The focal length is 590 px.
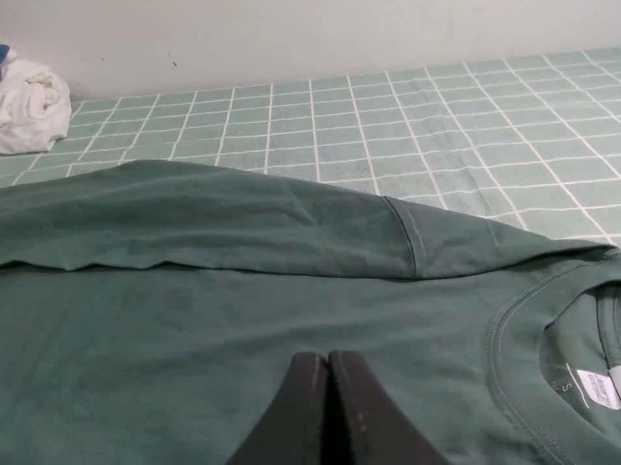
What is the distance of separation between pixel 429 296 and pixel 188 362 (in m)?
0.15

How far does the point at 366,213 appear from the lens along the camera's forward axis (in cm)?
42.7

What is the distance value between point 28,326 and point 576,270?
0.35m

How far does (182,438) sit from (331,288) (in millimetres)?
137

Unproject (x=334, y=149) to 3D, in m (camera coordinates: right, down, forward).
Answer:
(0.023, -0.079, 0.562)

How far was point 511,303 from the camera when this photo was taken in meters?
0.35

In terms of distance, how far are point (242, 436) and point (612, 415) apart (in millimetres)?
178

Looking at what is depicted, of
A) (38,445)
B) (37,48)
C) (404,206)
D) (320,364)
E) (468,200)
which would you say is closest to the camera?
(320,364)

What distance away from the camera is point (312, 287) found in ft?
1.26

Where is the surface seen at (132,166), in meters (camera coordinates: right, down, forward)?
(-0.163, -0.060, 0.538)

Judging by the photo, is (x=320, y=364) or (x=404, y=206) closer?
(x=320, y=364)

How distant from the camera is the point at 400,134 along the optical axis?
0.58m

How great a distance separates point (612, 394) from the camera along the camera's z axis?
290mm

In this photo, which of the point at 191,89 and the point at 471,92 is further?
the point at 191,89

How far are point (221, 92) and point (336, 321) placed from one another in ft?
1.51

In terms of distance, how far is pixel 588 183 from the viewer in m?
0.47

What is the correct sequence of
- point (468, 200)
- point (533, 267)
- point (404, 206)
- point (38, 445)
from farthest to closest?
point (468, 200) > point (404, 206) > point (533, 267) > point (38, 445)

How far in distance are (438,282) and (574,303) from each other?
80 millimetres

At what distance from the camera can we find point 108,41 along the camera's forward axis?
2.380ft

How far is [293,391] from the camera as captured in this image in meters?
0.10

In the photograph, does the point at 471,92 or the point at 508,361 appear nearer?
the point at 508,361

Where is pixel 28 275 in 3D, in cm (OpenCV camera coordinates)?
(-20.2, 3.1, 42.2)

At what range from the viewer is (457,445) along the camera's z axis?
0.897ft
